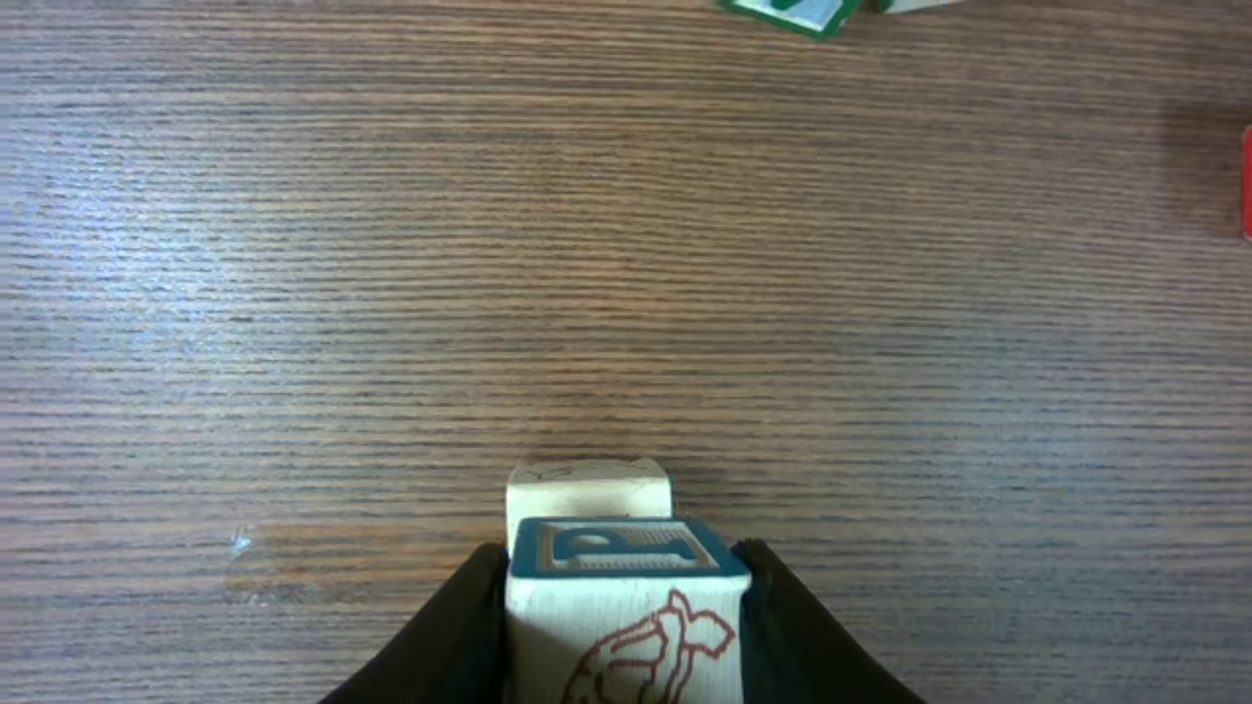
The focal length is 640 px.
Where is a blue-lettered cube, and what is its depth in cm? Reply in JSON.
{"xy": [628, 585], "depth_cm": 7.7}
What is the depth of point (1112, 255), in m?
0.158
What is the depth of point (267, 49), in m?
0.142
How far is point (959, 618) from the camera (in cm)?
15.3
